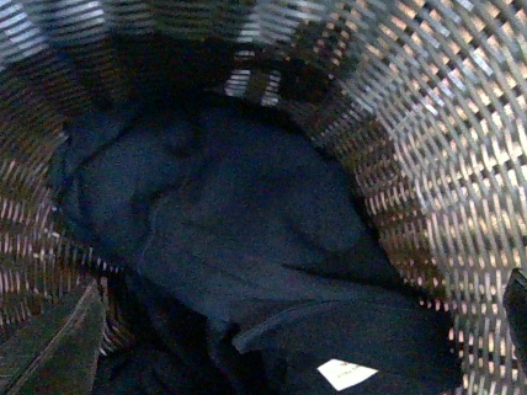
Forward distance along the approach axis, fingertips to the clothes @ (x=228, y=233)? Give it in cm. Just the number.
18.7

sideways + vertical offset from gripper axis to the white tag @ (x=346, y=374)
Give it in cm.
right 5.9, then down 22.6

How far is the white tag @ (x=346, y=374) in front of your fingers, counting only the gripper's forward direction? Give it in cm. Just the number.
15.5

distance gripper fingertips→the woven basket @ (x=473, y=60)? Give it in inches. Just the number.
7.1

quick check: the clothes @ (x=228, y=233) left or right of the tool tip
left

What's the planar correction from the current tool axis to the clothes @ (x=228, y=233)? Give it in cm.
left 2.4, then down 12.5

